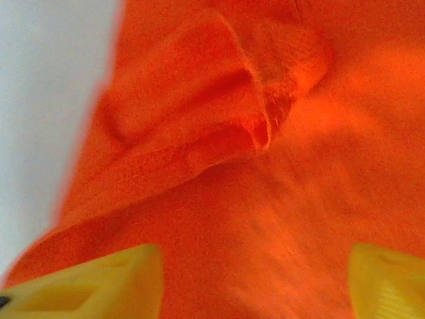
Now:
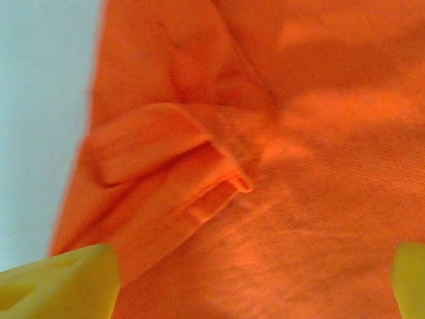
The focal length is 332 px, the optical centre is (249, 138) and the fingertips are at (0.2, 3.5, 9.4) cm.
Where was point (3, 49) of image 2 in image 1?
out of view
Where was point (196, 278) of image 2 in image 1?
[220, 265]
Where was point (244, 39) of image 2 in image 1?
out of view
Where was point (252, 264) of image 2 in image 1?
[289, 255]
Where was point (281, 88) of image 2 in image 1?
[342, 39]
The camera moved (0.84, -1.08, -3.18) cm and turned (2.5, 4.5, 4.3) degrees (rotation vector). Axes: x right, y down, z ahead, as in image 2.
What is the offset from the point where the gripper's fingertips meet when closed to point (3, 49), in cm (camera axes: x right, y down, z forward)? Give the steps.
In image 1: out of view, so can't triangulate
Estimated depth ≈ 21.3 cm
Right of the camera ≈ -16.0 cm
Down from the camera ≈ -5.8 cm
From the fingertips = (right, down, depth) - fingertips = (-16.0, -5.8, 21.3) - (0.2, 3.5, 9.4) = (-16.2, -9.3, 11.9) cm
Between the fingers? no
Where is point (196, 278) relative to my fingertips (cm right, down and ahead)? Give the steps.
In image 1: (220, 265)
Lens distortion: small
Corrected for the turn = (220, 265) rotated by (-2.5, -4.5, -4.3) degrees = (203, 286)
Shift in y = 286 - 278 = 8 px, too small to triangulate
Estimated depth ≈ 18.0 cm
Right of the camera = (x - centre x) * depth / focal length = (196 - 249) * 18.0 / 332 = -2.9 cm
Down from the camera = (y - centre y) * depth / focal length = (278 - 138) * 18.0 / 332 = 7.6 cm
From the fingertips = (right, down, depth) - fingertips = (-2.9, 7.6, 18.0) - (0.2, 3.5, 9.4) = (-3.1, 4.1, 8.6) cm
Between the fingers? no
